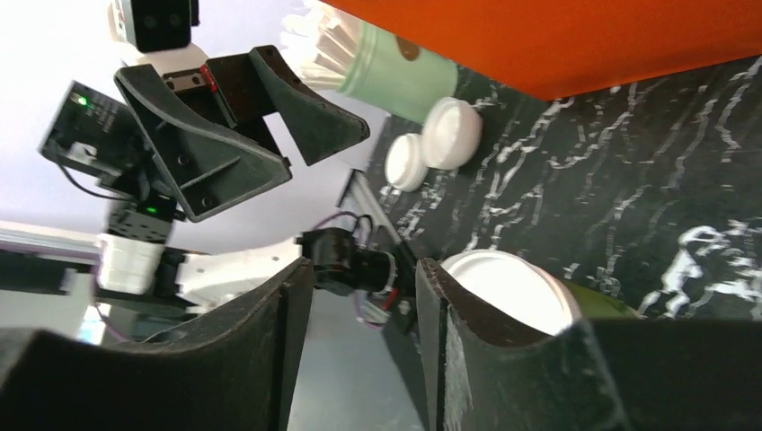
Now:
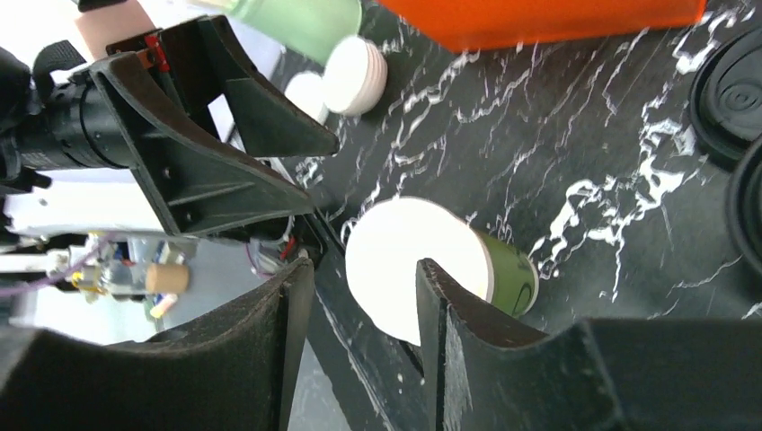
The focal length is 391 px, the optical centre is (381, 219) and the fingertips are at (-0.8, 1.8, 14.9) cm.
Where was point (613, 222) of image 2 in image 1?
[747, 273]
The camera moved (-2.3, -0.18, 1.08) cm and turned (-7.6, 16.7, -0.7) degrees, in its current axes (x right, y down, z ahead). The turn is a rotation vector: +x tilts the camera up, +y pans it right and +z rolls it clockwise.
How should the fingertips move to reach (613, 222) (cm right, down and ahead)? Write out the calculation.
Same point in image 1: (747, 273)
Lens distortion: small
Without the rotation = (747, 273) rotated by (7.6, -16.7, 0.7) degrees = (573, 218)
Shift in x = 573 - 613 = -40 px
Pixels from centre = 573 - 381 = 192 px
Depth = (focal length * move right - pixels from centre * move ahead) / shift = (391 * (-2.3) - 192 * 1.08) / (-40) = (-899.3 - 207.36) / (-40) = -1106.66 / (-40) = 27.7 cm
Right of the camera = (x - centre x) * depth / focal length = (613 - 381) * 27.7 / 391 = 16.4 cm
Down from the camera = (y - centre y) * depth / focal length = (222 - 219) * 27.7 / 391 = 0.2 cm
Offset = (right, down, depth) - fingertips = (16.4, 0.2, 27.7) - (-0.8, 1.8, 14.9) = (17.2, -1.6, 12.8) cm
Between the fingers? no
